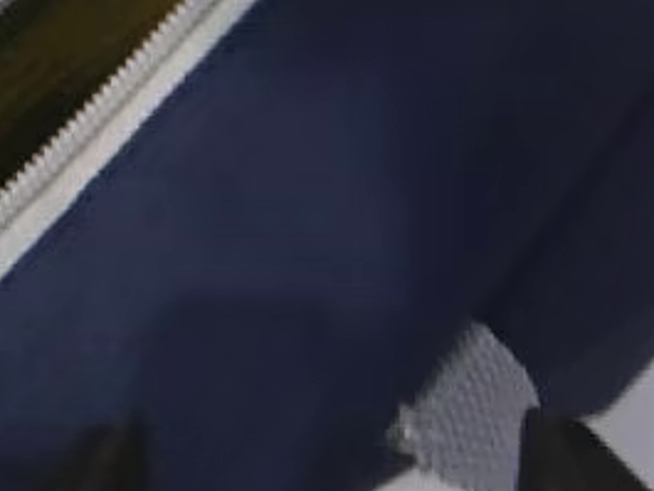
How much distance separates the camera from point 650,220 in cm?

19.5 centimetres

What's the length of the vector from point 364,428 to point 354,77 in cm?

4.7 centimetres

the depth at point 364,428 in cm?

16.1 centimetres

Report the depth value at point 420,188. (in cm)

16.4 centimetres

